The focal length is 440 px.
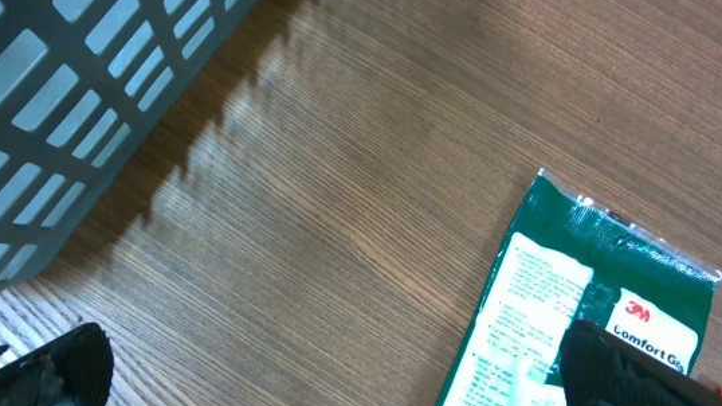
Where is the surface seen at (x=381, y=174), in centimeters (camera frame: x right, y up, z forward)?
(1.3, 1.9, 28.2)

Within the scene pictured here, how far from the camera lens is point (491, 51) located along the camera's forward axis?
0.308m

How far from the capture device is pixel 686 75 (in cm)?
32.1

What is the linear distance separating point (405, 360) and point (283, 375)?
7.2 cm

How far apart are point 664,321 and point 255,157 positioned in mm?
270

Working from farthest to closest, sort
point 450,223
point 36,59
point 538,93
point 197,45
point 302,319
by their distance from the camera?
point 538,93
point 450,223
point 302,319
point 197,45
point 36,59

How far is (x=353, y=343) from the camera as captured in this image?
26.0 centimetres

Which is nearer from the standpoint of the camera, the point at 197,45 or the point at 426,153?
the point at 197,45

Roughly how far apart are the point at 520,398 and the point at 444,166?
0.144 m

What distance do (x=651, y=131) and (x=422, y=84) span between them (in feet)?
0.539

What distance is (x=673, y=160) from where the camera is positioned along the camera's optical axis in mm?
307

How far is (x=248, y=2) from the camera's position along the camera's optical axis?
266 millimetres

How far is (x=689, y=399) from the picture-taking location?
66mm

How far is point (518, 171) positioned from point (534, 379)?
0.418 feet

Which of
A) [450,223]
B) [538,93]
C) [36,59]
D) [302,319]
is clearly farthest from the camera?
[538,93]

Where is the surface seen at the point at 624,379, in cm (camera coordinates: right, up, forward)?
(4.5, -3.0, 7.6)

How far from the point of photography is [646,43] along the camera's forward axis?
32.3cm

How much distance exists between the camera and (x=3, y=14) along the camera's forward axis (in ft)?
0.380

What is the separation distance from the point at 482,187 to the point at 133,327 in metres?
0.230

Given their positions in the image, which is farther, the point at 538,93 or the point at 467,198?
the point at 538,93

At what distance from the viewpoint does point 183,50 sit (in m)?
0.223

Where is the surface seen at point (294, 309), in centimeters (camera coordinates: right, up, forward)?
(-4.0, -6.3, 26.0)

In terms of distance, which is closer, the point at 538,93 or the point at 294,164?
the point at 294,164
